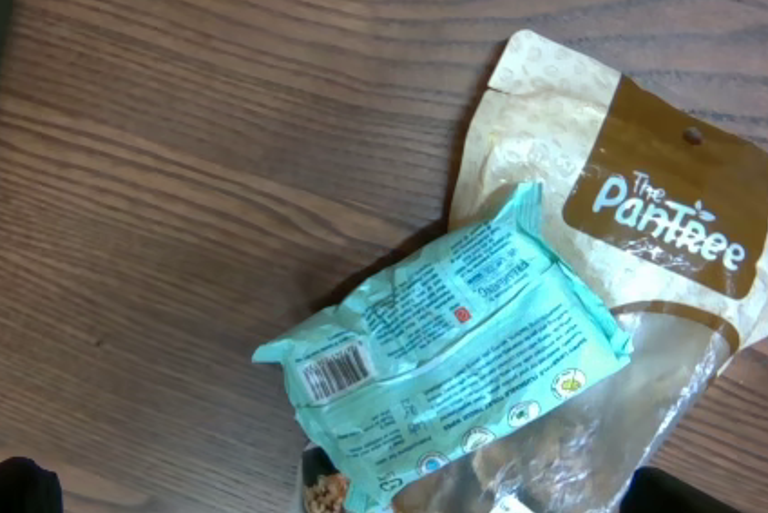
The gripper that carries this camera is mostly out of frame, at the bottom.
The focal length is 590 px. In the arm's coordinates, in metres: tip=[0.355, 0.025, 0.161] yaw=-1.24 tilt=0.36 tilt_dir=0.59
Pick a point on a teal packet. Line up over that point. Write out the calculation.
Teal packet: pixel (473, 336)
Spot straight below the gripper: (363, 335)
Gap right in the picture ≈ 0.040 m
Gap up in the picture ≈ 0.003 m
Picture right, in the arm's axes = (cos(yaw), sin(yaw)) = (cos(-1.24), sin(-1.24)) = (0.325, -0.946)
Picture up, in the arm's axes = (-sin(yaw), cos(yaw)) = (0.946, 0.325)
Move = gap right × picture right + gap up × picture up = 0.040 × (0.325, -0.946) + 0.003 × (0.946, 0.325) = (0.016, -0.037) m
Goal = tip + move = (0.355, 0.025) + (0.016, -0.037) = (0.371, -0.012) m
Length of the move = √(0.016² + (-0.037)²) = 0.040 m
Lined up already (within 0.02 m)? 0.040 ≥ 0.02, so no
